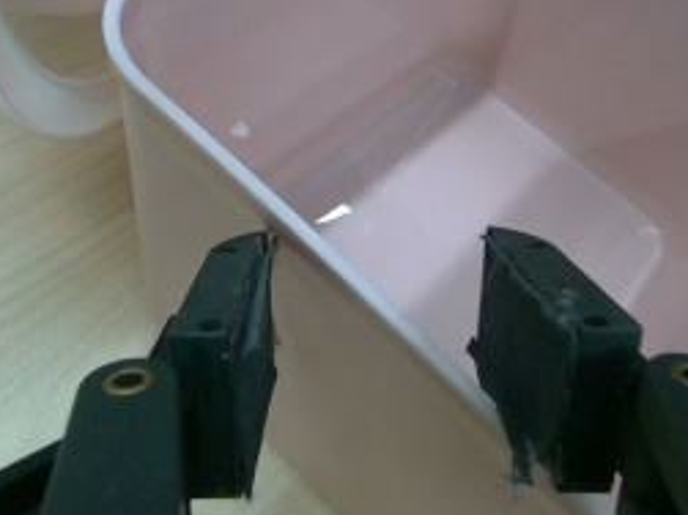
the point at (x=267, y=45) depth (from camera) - 17.0 cm
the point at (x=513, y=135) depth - 29.7 cm
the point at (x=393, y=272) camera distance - 24.3 cm
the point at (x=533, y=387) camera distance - 8.0 cm
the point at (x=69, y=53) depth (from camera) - 25.8 cm
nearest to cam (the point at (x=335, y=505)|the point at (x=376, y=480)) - the point at (x=376, y=480)
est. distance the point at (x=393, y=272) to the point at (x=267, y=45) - 10.8 cm
